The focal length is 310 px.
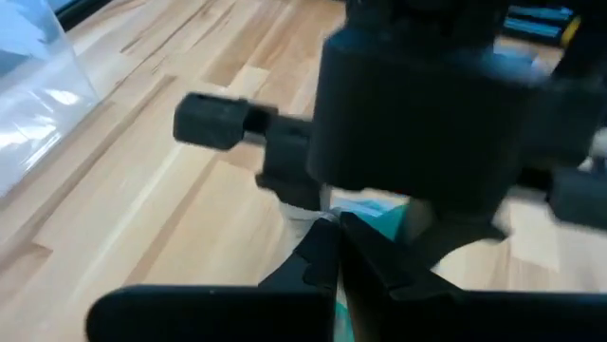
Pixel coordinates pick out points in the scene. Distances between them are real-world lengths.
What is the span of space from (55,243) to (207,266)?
14.4 cm

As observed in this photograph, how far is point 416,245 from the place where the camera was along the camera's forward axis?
0.125 m

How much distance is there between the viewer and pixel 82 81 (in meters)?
0.353

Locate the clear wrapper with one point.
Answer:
(305, 213)

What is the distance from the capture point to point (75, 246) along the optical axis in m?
0.280

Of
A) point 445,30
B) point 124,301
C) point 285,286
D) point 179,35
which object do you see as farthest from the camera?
point 179,35

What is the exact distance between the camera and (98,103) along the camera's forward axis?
0.383 metres

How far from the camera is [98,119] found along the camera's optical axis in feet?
1.211

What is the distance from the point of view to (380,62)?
0.216ft

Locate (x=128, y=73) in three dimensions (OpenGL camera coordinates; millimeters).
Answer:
(-245, 139, -420)

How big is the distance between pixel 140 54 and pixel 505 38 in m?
0.585

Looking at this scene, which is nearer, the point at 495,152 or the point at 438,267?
the point at 495,152

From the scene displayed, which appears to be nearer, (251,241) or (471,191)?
(471,191)

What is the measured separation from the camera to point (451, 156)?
71mm

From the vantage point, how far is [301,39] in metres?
0.487

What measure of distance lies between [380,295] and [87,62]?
0.520 m

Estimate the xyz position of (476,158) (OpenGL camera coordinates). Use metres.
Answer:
(0.039, 0.004, -0.070)

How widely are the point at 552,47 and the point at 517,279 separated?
43.3 cm
